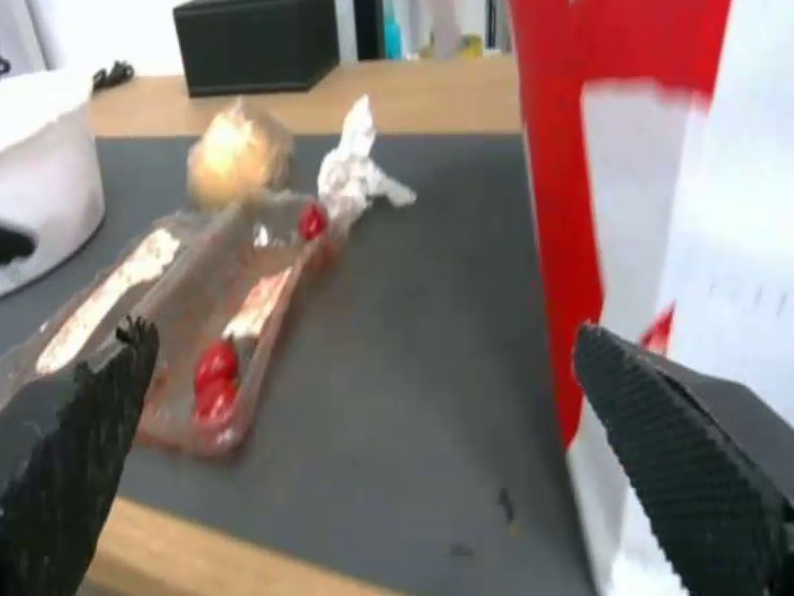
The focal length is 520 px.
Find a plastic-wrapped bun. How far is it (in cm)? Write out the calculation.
Position in the image: (242, 155)
Edge pixels: (187, 169), (289, 133)
Apparent size = √((289 − 187)² + (169 − 133)²) = 108 px
Real size ≈ 9.4 cm
Depth = focal length × real size / apparent size = 520 × 9.4 / 108 = 45.3 cm
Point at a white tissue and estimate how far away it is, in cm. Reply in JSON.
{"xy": [353, 179], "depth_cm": 42.3}
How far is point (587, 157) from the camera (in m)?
0.159
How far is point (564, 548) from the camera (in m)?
0.211
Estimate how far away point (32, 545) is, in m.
0.075
